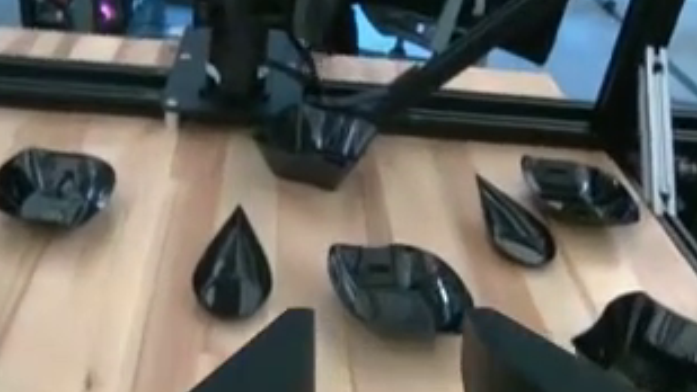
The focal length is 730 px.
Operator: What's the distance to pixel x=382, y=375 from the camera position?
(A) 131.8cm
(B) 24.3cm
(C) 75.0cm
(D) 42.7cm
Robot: D
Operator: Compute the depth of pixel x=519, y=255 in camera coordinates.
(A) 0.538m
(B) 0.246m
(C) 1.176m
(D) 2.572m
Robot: A
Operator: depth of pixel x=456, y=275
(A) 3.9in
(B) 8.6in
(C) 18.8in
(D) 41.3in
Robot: C
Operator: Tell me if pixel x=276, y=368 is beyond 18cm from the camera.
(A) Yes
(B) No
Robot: B
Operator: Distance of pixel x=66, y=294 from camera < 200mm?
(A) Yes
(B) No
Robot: B
